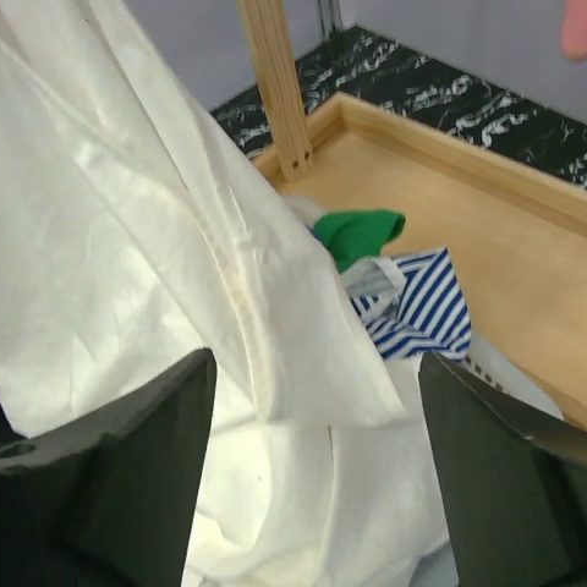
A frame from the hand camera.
If this photo were rotated a quarter turn anticlockwise, which part would the wooden tray @ (585, 287) end up in, top or bottom?
Answer:
top
If the camera panned right, would the blue-and-white striped garment @ (427, 318)'s distance from the centre of the view grow?
Answer:
no
